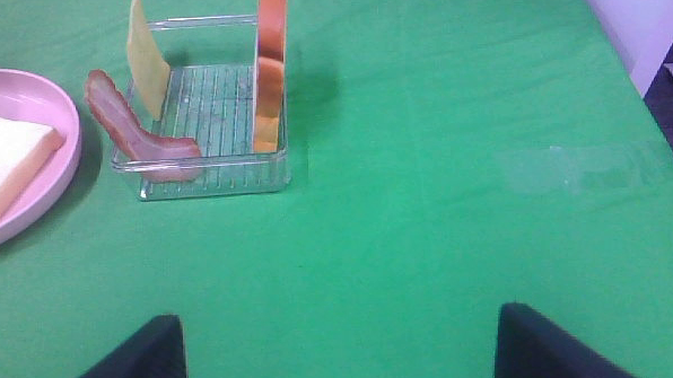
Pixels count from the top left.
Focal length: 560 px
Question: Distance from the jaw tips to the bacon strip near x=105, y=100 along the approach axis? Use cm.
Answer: 32.2 cm.

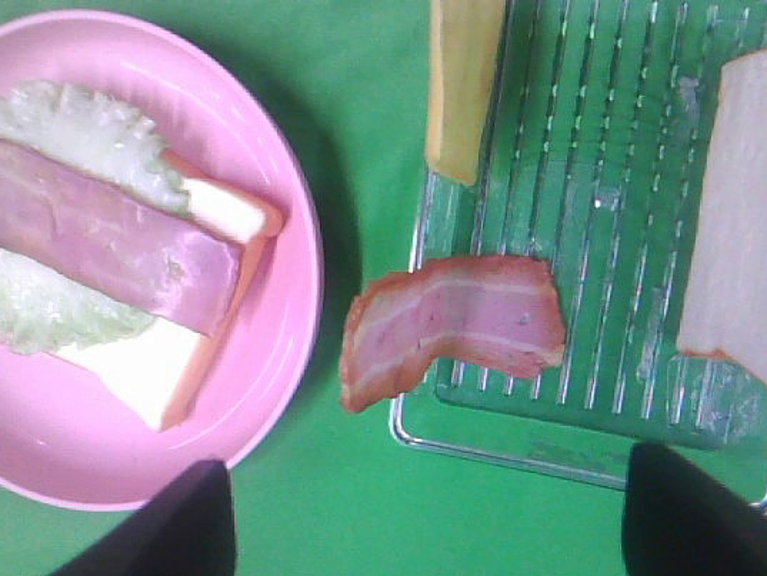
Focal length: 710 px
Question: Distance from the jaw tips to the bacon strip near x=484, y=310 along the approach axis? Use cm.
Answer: 16.9 cm.

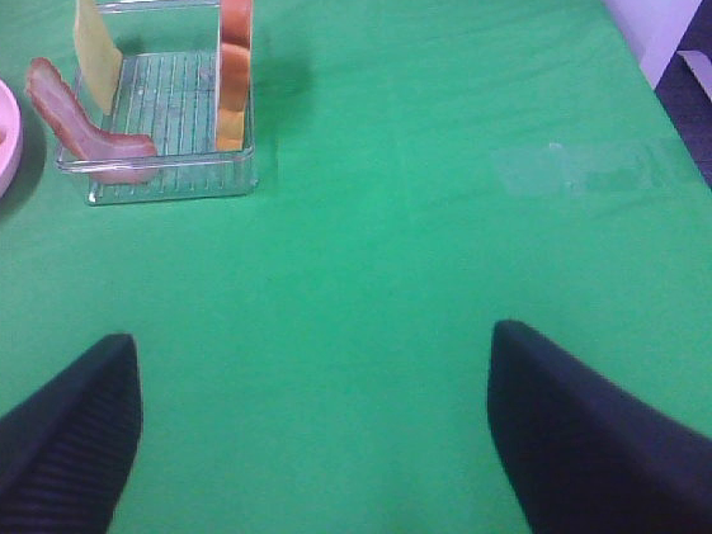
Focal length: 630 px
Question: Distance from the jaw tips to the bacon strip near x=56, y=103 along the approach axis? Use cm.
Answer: 32.5 cm.

